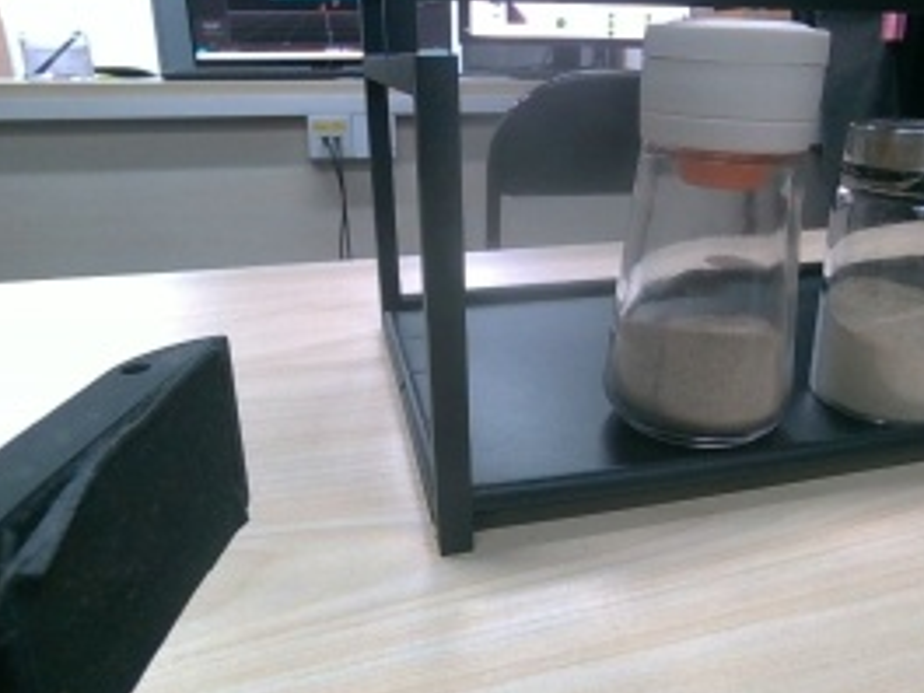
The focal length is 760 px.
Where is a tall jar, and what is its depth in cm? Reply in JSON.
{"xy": [712, 243], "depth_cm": 30.6}
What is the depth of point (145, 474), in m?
0.07
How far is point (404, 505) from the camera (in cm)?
30.4
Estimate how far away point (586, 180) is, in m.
1.17
